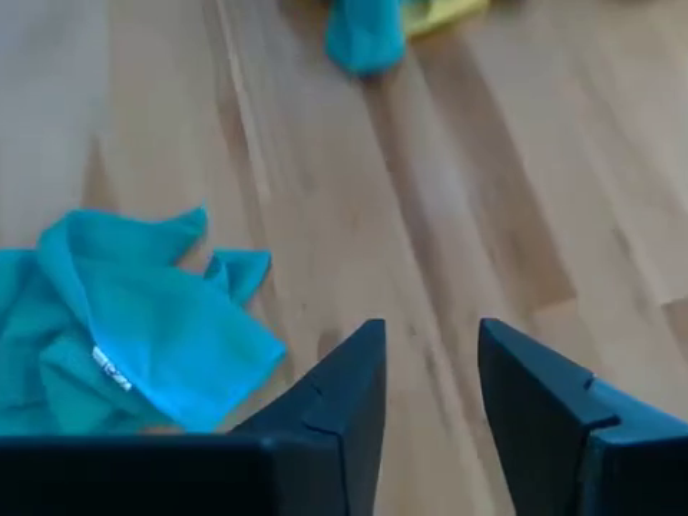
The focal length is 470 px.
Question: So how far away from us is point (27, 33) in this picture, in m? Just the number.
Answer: 0.401

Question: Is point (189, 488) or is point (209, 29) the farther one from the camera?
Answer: point (209, 29)

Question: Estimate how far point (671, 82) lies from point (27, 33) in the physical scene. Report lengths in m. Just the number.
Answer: 0.497

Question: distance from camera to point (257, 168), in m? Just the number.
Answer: 0.331

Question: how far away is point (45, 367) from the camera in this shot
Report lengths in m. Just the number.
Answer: 0.266

